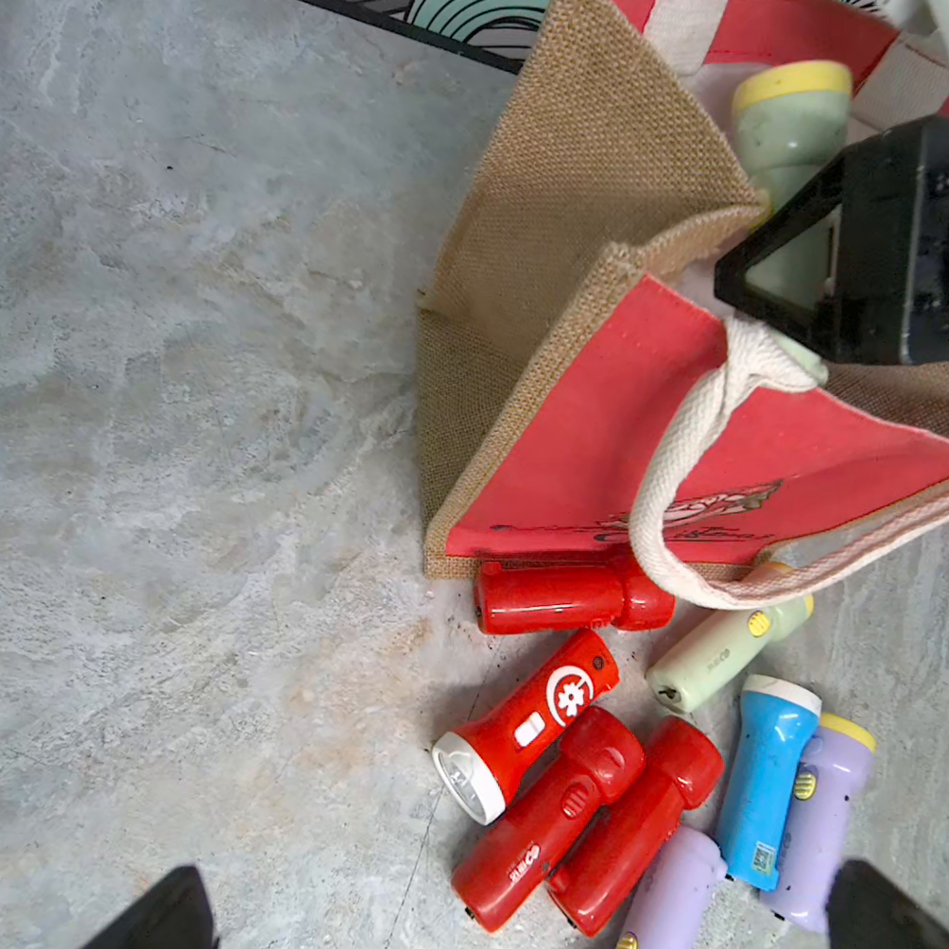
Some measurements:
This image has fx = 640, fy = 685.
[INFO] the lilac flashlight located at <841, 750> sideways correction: right by 21 cm
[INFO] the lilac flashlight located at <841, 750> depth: 41 cm
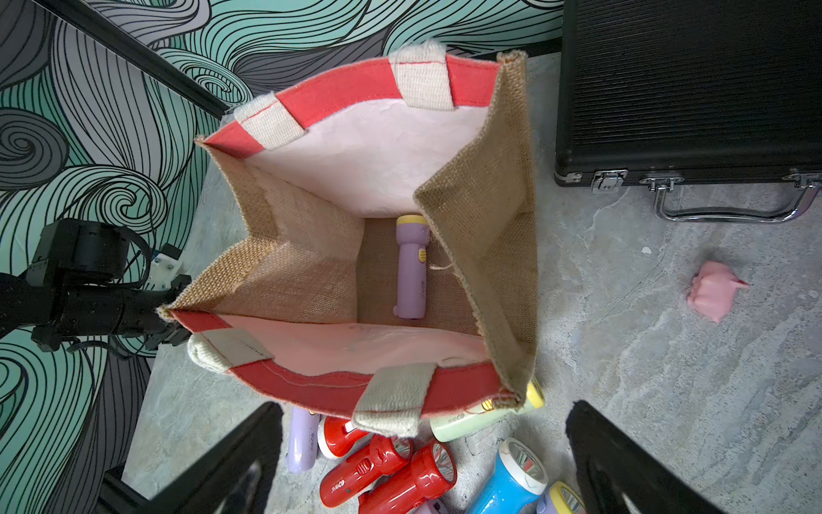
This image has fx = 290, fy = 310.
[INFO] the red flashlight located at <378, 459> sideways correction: left by 5 cm
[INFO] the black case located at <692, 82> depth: 27 cm
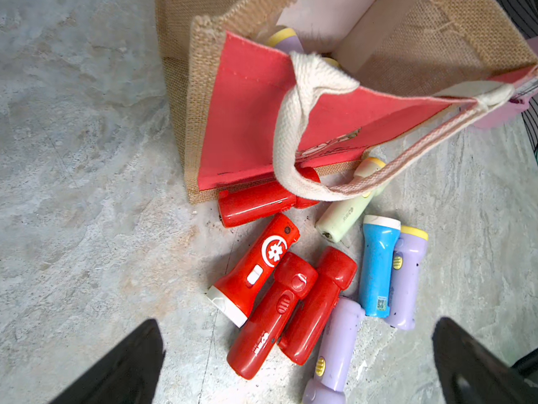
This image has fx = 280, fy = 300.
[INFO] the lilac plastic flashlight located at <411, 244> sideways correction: right by 15 cm
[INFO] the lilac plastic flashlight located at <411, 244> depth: 37 cm
